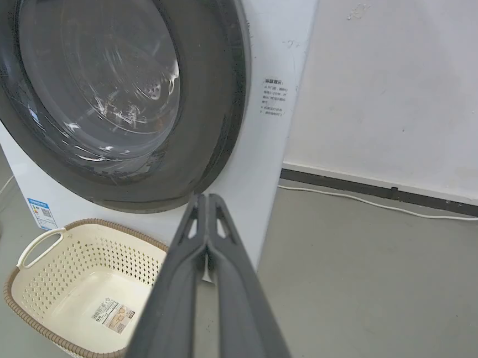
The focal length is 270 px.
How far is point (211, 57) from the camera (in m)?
0.32
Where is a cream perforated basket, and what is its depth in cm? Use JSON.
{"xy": [77, 293], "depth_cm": 64.2}
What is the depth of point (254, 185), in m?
0.44
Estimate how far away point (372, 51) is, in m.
0.72
